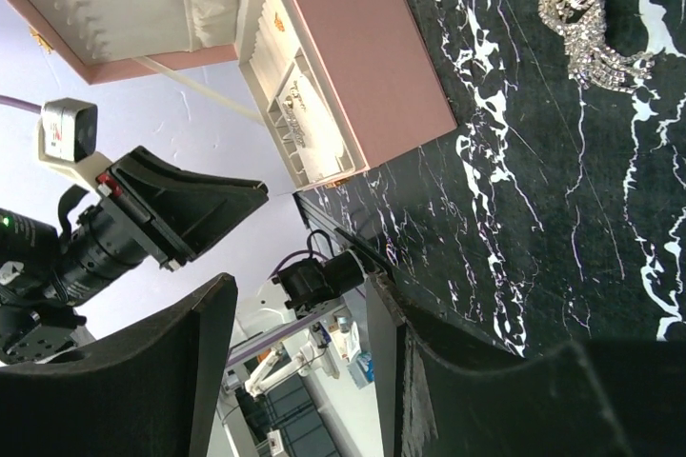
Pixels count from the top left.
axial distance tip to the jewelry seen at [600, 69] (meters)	0.09
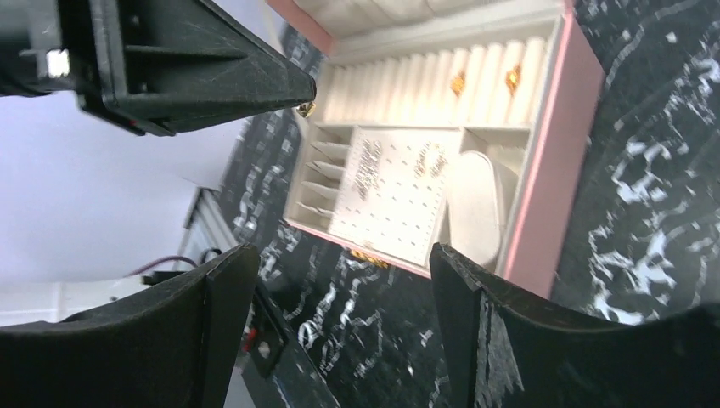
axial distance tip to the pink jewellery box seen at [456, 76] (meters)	0.16
